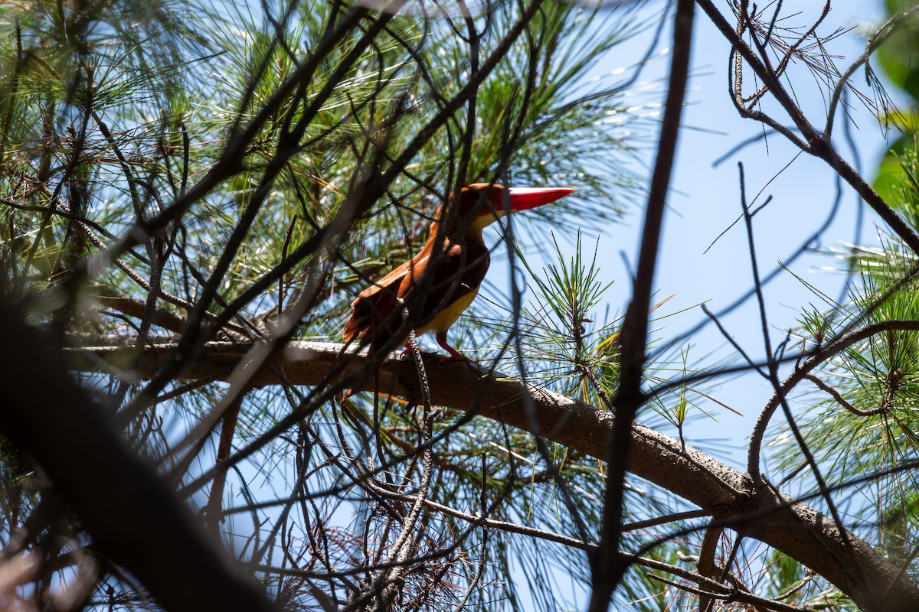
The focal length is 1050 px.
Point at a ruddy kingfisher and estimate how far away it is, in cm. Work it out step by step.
Position in the image: (447, 276)
Edges: (346, 395), (521, 188)
Span in the image = √((521 − 346)² + (395 − 188)²) = 271 px
True span ≈ 22.0 cm
Distance = focal length × true span / span in the image = 1050 × 22.0 / 271 = 85.2 cm
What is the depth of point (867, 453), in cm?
76.3
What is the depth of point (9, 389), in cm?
41.8
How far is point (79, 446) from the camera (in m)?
0.421
